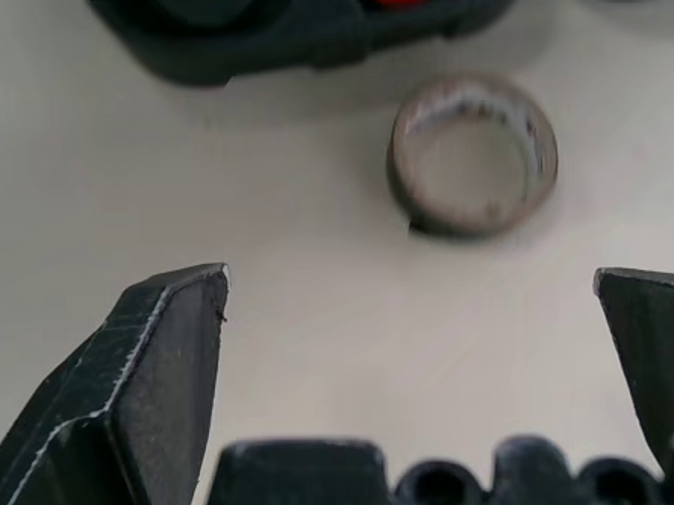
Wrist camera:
Operator: Give me the direct distance from the roll at 473,178 to the spot at pixel 644,332. (Unit: centimeters) Digits only.
Robot: 10.3
Operator: is the spot at pixel 644,332 behind the roll at 473,178 depth-wise
Robot: No
Operator: Is the spot at pixel 600,193 less than 10 centimeters out from the lens?
Robot: No
Operator: What's the camera's distance to the spot at pixel 380,76 in centimeters? Digits only.
Robot: 19.9
Operator: Would the spot at pixel 208,72 be more than 10 centimeters from the camera in this shot?
Robot: Yes
Operator: depth from camera for the spot at pixel 449,11
(Unit: centimeters) Digits only.
Robot: 17.8
